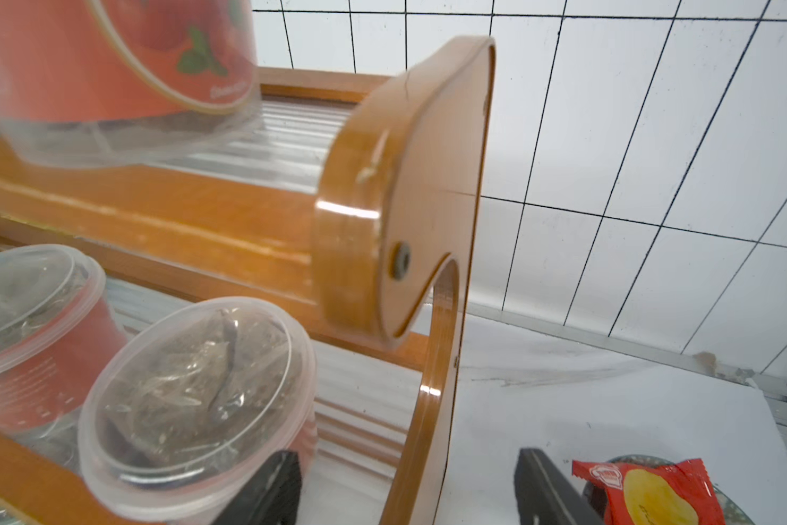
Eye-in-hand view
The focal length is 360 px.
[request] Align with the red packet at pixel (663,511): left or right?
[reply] right
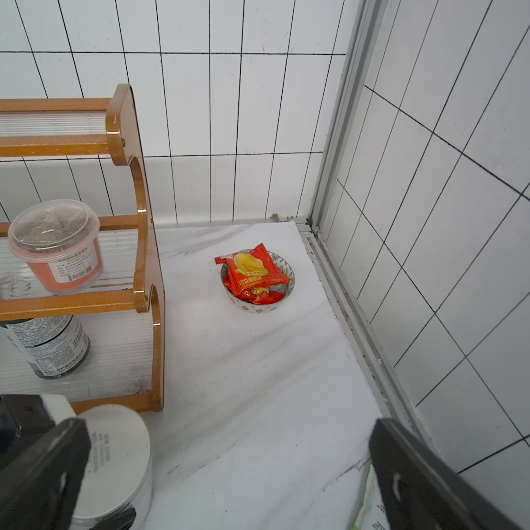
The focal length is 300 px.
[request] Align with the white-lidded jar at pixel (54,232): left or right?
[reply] left
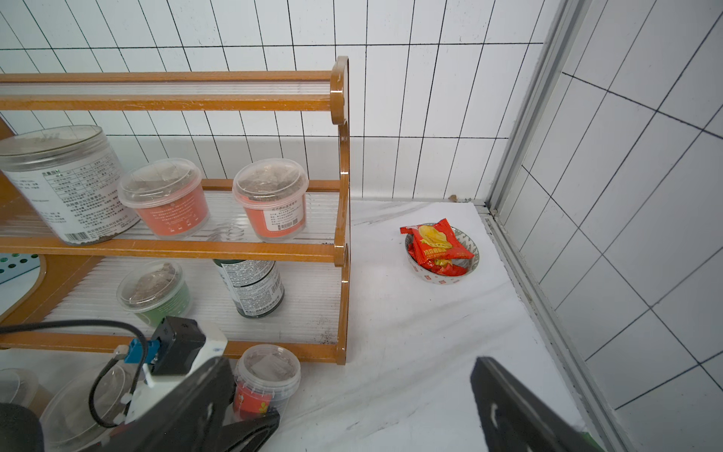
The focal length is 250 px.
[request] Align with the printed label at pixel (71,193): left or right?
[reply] left
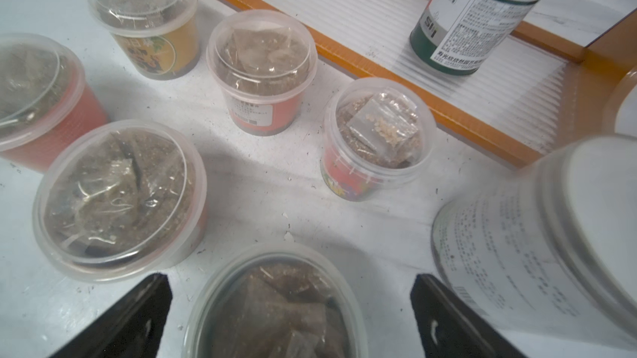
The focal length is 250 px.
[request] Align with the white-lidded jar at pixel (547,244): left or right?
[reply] right
